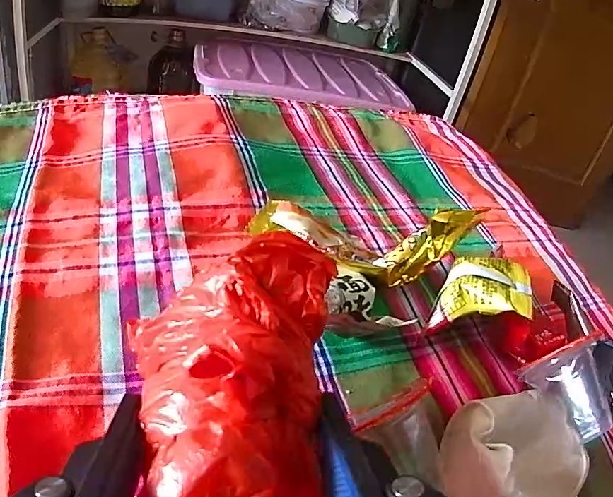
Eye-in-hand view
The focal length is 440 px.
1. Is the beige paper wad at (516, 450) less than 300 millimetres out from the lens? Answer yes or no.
Yes.
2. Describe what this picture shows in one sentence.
A gripper holds a crumpled red plastic bag over a plaid cloth scattered with shiny wrappers and clear plastic containers, with a storage shelf behind.
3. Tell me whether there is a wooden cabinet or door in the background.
Yes, there is a brown wooden one at the upper right.
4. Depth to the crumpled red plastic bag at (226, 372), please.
90 millimetres.
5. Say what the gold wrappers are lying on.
The plaid cloth
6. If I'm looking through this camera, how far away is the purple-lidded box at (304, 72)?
1015 millimetres.
